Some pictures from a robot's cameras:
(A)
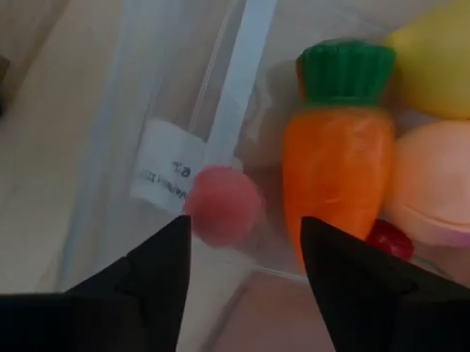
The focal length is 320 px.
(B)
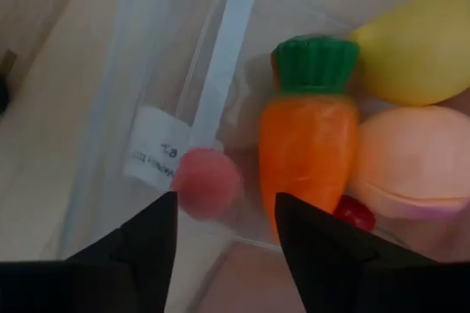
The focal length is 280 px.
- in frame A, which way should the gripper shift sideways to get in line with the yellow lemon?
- Right
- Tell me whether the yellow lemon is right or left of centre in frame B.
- Right
